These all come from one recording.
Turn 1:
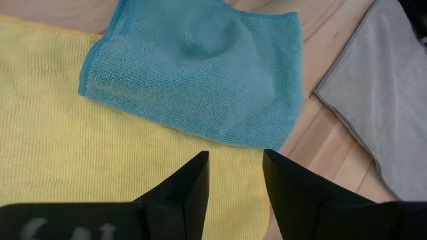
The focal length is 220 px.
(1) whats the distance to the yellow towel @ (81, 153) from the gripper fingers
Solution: roughly 13.9 cm
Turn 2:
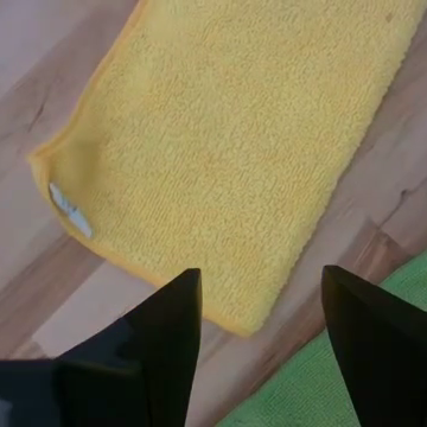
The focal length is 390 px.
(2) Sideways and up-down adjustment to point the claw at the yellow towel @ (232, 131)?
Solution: 0.5 cm left; 2.6 cm up
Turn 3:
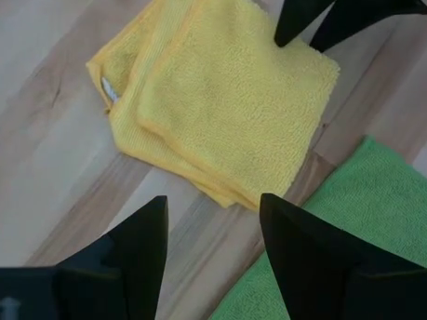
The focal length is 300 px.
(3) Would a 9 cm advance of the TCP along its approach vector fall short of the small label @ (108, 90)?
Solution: yes
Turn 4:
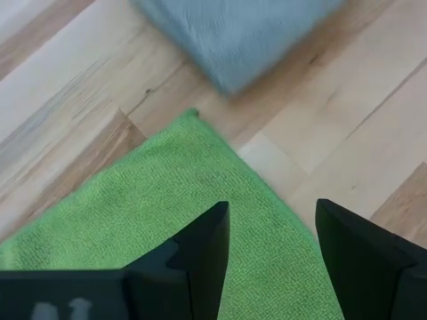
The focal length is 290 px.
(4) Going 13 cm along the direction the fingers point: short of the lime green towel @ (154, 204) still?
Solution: no
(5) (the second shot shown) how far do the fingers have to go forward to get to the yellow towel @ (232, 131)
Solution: roughly 13.2 cm
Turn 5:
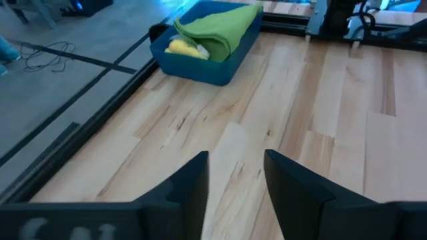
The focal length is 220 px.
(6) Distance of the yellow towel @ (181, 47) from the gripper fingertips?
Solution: roughly 36.5 cm
